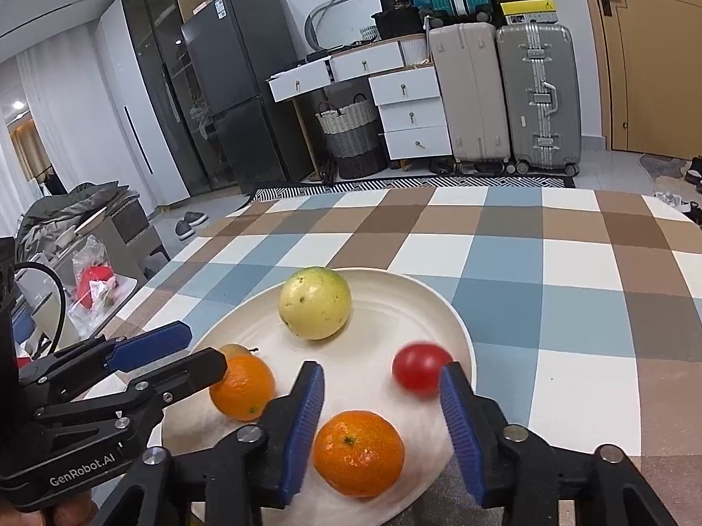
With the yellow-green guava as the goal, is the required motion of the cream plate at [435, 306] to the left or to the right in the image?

left

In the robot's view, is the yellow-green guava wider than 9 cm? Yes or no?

no

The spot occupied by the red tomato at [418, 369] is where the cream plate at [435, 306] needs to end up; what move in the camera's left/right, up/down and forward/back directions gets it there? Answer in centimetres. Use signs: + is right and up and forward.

(-1.6, -3.3, -4.2)

